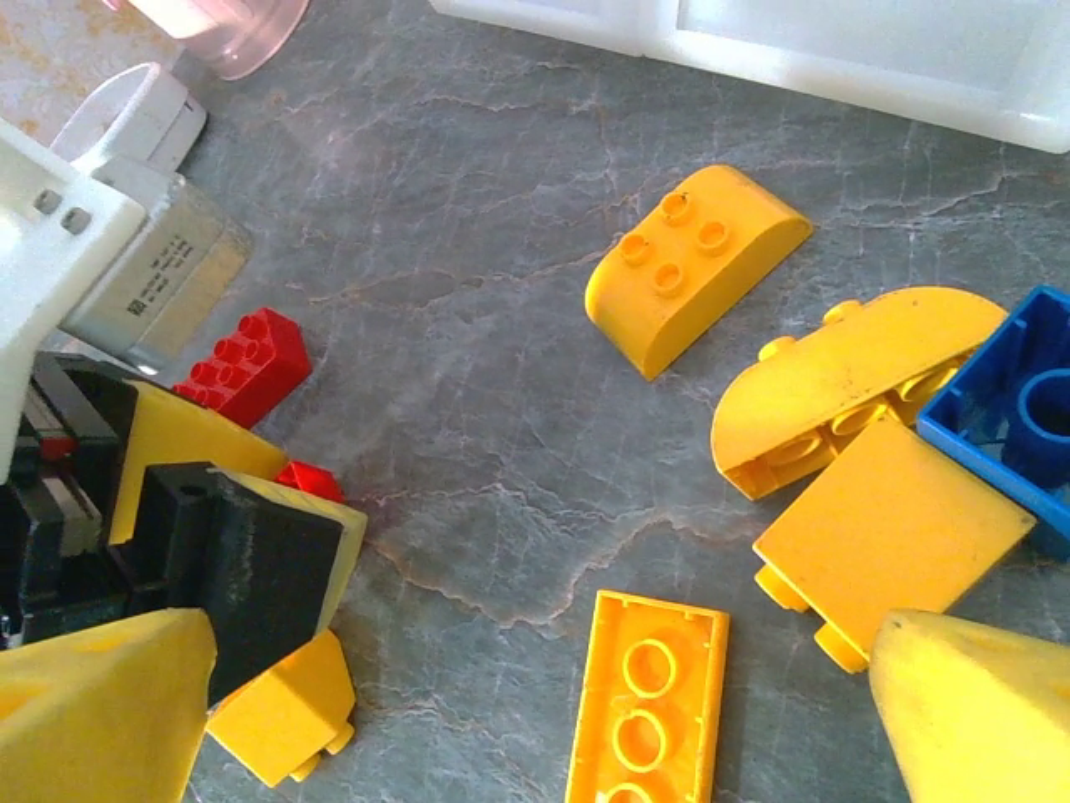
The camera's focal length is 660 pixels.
- How long is it, the yellow lego seen at (x=719, y=233)?
- At its longest, the yellow lego seen at (x=719, y=233) measures roughly 6 cm.
- the yellow lego seen at (x=719, y=233) how wide
- Width-wise, the yellow lego seen at (x=719, y=233) comes in at 3 cm.
- Which is at less depth: the yellow lego seen at (x=719, y=233) or the blue brick seen at (x=1000, y=417)?
- Of the yellow lego seen at (x=719, y=233) and the blue brick seen at (x=1000, y=417), the shallower in depth is the blue brick.
